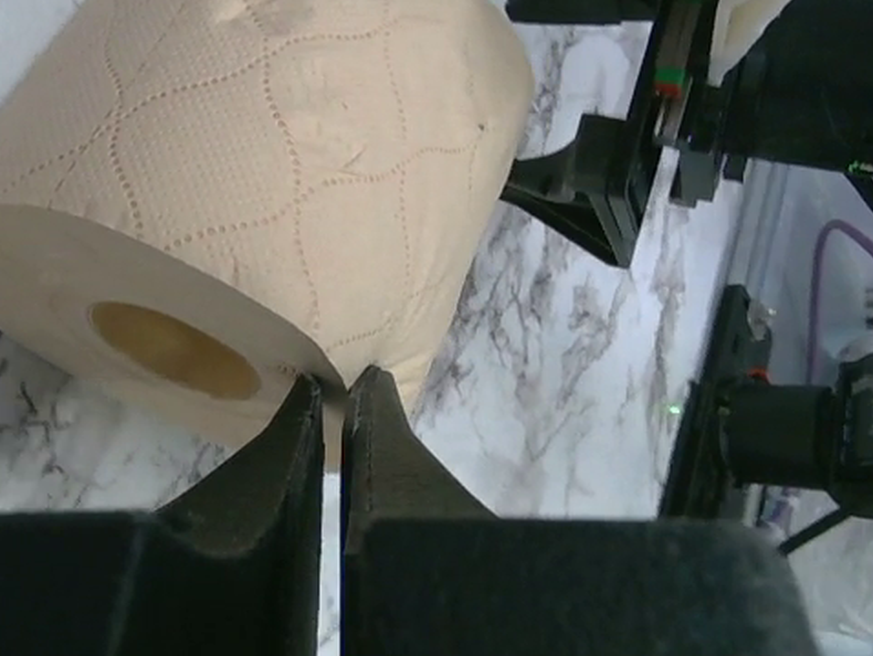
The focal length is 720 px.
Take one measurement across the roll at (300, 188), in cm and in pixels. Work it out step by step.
Real size ≈ 9.5 cm
Endpoints: (75, 14), (453, 306)
Size in the image = sqrt((453 - 75)^2 + (306 - 14)^2) = 478 px
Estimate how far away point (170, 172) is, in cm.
11.6
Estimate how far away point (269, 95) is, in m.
0.125
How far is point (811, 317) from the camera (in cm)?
59.6
